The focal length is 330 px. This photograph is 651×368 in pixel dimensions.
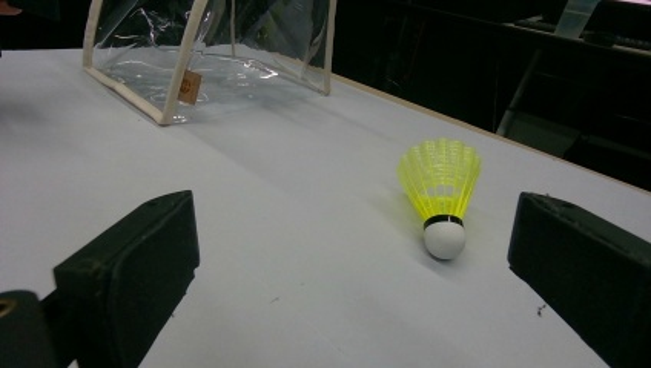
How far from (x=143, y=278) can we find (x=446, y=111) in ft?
6.540

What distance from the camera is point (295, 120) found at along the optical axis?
393mm

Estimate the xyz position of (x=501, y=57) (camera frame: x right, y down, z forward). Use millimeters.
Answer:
(843, -607, 1576)

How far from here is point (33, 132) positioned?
0.283 meters

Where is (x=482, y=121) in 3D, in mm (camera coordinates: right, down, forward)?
(848, -336, 1774)

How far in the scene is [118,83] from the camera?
15.23 inches

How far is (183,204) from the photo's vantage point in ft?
0.266

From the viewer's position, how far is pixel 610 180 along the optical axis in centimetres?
38.5

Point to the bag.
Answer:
(208, 62)

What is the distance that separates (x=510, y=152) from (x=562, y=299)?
37.5cm

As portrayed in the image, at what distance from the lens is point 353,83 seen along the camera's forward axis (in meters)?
0.566

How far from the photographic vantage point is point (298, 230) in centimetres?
23.1

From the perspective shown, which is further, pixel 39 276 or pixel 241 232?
pixel 241 232

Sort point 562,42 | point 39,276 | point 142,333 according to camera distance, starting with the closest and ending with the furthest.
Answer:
point 142,333 → point 39,276 → point 562,42

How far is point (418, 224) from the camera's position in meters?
0.258

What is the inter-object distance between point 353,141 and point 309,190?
116 mm

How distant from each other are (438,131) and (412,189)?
20.9cm

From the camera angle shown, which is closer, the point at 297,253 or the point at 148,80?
the point at 297,253
